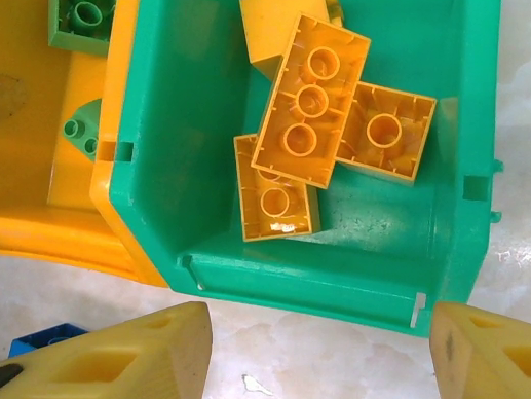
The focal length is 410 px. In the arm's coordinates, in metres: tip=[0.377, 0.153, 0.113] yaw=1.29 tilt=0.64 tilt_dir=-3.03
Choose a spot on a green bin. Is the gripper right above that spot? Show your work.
Green bin: pixel (399, 248)
Where the gripper would land: (363, 285)
Gap right in the picture ≈ 0.010 m
Gap up in the picture ≈ 0.011 m
Picture right, in the arm's axes = (cos(yaw), sin(yaw)) = (cos(1.29), sin(1.29)) = (0.277, 0.961)
Picture up, in the arm's axes = (-sin(yaw), cos(yaw)) = (-0.961, 0.277)
Move = gap right × picture right + gap up × picture up = 0.010 × (0.277, 0.961) + 0.011 × (-0.961, 0.277) = (-0.008, 0.013) m
Goal = tip + move = (0.377, 0.153) + (-0.008, 0.013) = (0.369, 0.166) m
Distance to move = √((-0.008)² + 0.013²) = 0.015 m
Lined up (within 0.02 m)? 0.015 < 0.02, so yes
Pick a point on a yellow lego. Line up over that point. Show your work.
Yellow lego: pixel (387, 123)
Where the gripper would land: (363, 285)
Gap right in the picture ≈ 0.010 m
Gap up in the picture ≈ 0.061 m
Picture right, in the arm's axes = (cos(yaw), sin(yaw)) = (cos(1.29), sin(1.29)) = (0.277, 0.961)
Picture up, in the arm's axes = (-sin(yaw), cos(yaw)) = (-0.961, 0.277)
Move = gap right × picture right + gap up × picture up = 0.010 × (0.277, 0.961) + 0.061 × (-0.961, 0.277) = (-0.056, 0.027) m
Goal = tip + move = (0.377, 0.153) + (-0.056, 0.027) = (0.321, 0.180) m
Distance to move = √((-0.056)² + 0.027²) = 0.062 m
Lined up before moving (within 0.02 m)? 0.062 ≥ 0.02, so no
